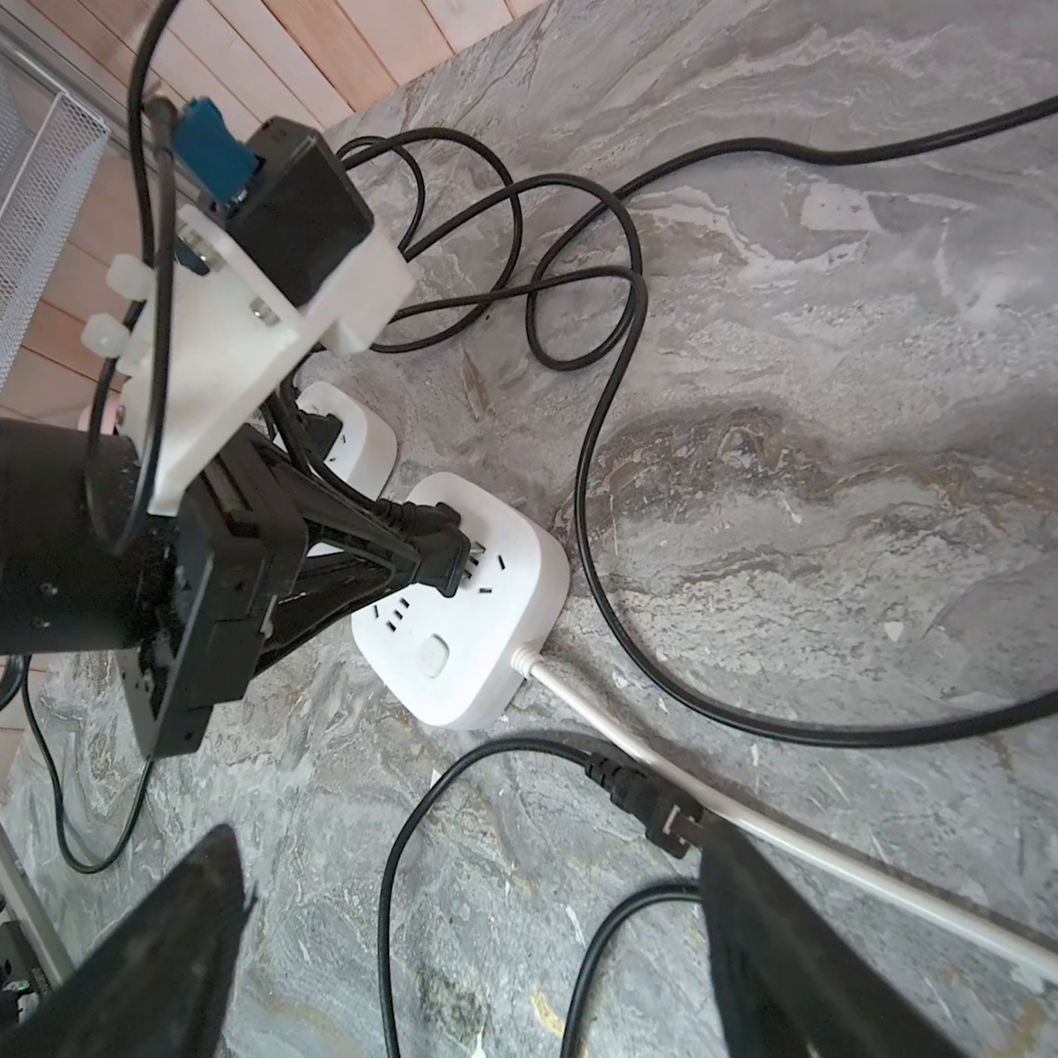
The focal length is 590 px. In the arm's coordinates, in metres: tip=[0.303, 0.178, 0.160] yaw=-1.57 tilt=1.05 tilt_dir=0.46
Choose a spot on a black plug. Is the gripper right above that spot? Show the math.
Black plug: pixel (670, 813)
Where the gripper would land: (744, 836)
Offset right in the picture ≈ -0.016 m
Offset up in the picture ≈ 0.007 m
Picture right, in the arm's axes = (cos(yaw), sin(yaw)) = (cos(-1.57), sin(-1.57)) = (0.001, -1.000)
Picture up, in the arm's axes = (-sin(yaw), cos(yaw)) = (1.000, 0.001)
Move = offset right × picture right + offset up × picture up = -0.016 × (0.001, -1.000) + 0.007 × (1.000, 0.001) = (0.007, 0.016) m
Goal = tip + move = (0.303, 0.178) + (0.007, 0.016) = (0.310, 0.194) m
Distance to move = √(0.007² + 0.016²) = 0.017 m
Lined up (within 0.02 m)? 0.017 < 0.02, so yes
